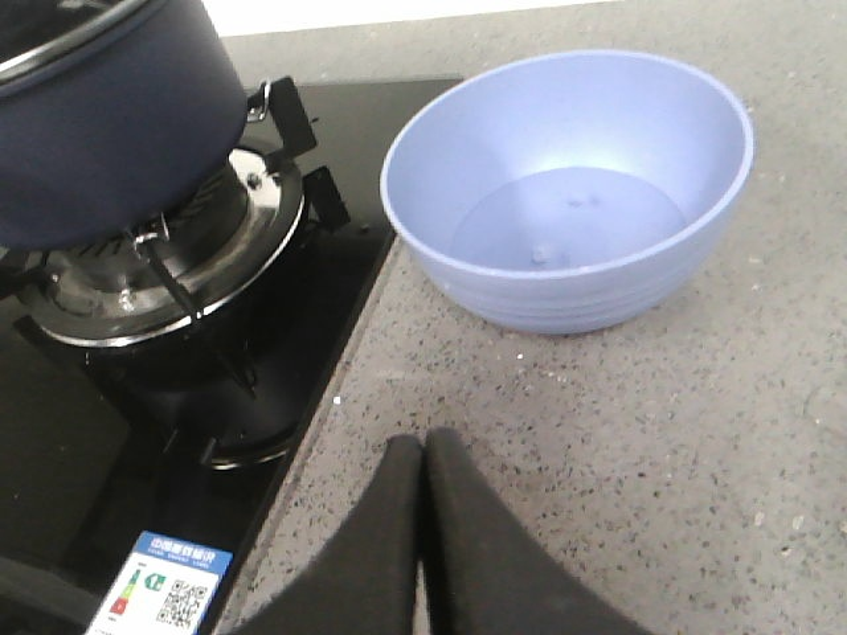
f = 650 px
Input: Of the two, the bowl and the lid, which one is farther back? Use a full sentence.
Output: Ranking the bowl and the lid by depth, the farther comes out as the bowl.
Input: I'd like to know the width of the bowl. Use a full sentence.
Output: The physical width of the bowl comes out to 0.14 m.
